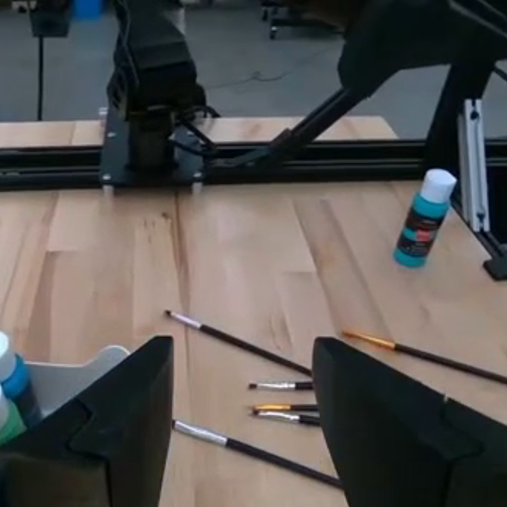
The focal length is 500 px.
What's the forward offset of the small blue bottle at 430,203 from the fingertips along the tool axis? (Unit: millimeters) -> 364 mm
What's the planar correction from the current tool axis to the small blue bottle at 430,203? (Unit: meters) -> 0.204 m right, 0.039 m down
